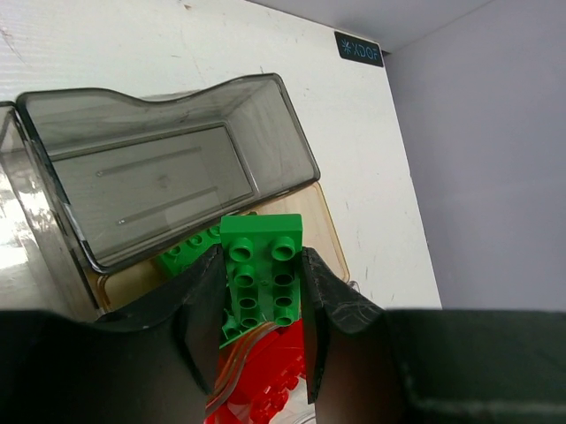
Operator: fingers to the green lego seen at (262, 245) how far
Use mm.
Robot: Around 15 millimeters.
